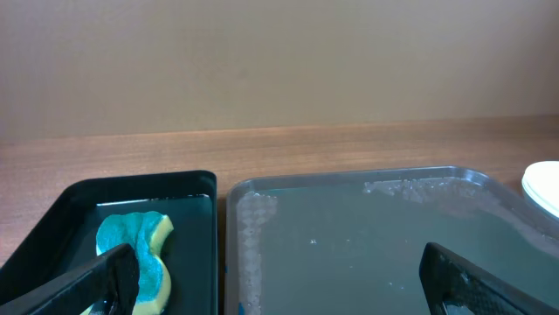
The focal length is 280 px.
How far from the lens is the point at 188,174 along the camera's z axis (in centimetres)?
38.1

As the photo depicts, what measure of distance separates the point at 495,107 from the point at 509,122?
0.171ft

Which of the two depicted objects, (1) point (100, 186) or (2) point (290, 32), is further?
(2) point (290, 32)

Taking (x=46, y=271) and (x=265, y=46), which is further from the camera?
(x=265, y=46)

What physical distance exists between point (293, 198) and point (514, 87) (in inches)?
26.50

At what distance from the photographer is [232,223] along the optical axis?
13.83 inches

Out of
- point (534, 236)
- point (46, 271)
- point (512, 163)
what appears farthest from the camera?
point (512, 163)

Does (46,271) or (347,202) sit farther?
(347,202)

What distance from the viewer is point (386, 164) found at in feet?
1.626

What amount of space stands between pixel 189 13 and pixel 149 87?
6.17 inches

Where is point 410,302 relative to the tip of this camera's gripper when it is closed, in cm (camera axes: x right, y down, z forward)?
(12.5, 10.3, 17.2)

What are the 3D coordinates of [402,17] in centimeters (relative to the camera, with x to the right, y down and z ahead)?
(24.3, -28.0, 55.8)

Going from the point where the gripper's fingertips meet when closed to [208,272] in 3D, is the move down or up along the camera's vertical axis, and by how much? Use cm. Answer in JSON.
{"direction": "down", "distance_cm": 8.4}

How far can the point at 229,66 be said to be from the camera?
54.7 centimetres

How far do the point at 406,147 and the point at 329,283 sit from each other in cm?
36.7

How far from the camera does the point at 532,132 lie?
638 mm

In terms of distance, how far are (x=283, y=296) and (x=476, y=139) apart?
0.555 meters

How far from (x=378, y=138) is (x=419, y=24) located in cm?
24.4

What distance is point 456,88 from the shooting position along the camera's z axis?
66.5 cm

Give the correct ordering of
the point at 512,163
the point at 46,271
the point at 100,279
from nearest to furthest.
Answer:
the point at 100,279 → the point at 46,271 → the point at 512,163

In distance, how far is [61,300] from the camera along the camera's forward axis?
64 millimetres

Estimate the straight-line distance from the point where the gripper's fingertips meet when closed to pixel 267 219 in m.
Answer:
0.272

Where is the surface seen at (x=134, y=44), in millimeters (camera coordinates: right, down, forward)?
(-256, -202, 497)

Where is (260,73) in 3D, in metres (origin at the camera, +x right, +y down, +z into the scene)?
(-0.038, -0.169, 0.563)

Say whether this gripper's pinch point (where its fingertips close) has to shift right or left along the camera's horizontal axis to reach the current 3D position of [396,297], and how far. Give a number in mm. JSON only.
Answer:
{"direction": "right", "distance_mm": 114}

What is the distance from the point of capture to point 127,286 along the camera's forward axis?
0.293 feet

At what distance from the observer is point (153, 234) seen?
0.301 meters
